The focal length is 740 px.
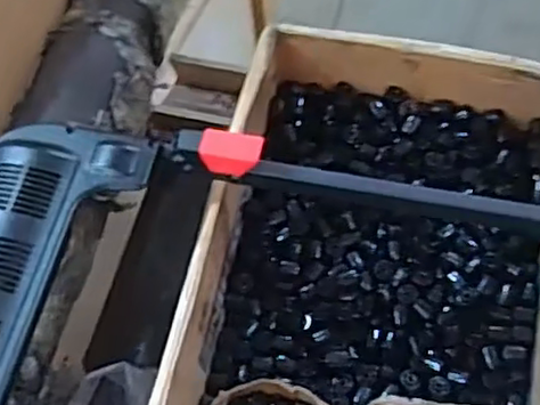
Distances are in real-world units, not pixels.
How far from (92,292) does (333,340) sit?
32.9cm

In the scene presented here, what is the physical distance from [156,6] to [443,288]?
45.7cm

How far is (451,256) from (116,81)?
1.325ft

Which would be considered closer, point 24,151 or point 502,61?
point 24,151

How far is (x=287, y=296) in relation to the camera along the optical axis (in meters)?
0.804

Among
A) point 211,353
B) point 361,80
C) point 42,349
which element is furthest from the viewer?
point 361,80

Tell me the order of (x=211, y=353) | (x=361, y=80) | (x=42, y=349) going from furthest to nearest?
(x=361, y=80)
(x=211, y=353)
(x=42, y=349)

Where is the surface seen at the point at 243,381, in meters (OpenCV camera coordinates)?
(-0.027, 0.182, 0.749)

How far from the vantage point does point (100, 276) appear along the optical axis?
949mm

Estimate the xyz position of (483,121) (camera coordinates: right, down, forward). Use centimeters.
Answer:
(24.9, -9.4, 85.5)

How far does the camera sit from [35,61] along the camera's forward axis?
843mm

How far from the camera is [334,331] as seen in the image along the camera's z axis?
30.97 inches

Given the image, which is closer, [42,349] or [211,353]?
[42,349]

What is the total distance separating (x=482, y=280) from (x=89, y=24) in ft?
1.665

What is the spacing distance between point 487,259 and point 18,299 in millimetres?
463

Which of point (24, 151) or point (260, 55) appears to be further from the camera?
point (260, 55)

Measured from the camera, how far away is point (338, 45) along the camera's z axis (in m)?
0.830

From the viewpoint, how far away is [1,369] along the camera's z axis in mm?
601

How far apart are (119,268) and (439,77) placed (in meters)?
0.463

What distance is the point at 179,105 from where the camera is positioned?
3.567ft

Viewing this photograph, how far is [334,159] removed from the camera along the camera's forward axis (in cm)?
84.2

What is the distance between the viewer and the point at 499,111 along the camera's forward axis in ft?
2.796

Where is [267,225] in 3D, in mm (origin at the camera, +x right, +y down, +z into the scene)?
(-2, 26, 829)
